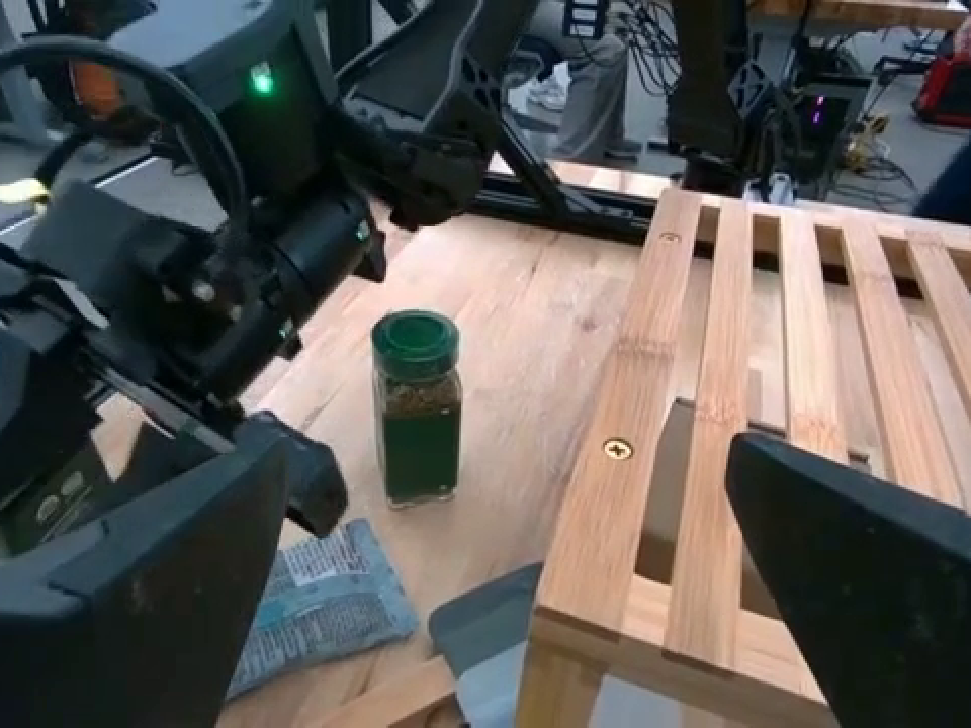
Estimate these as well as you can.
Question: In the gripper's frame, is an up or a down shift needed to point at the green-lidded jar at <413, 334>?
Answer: down

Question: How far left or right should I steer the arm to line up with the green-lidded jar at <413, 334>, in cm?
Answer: 3cm to the left

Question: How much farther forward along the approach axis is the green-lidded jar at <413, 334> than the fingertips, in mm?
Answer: 222mm

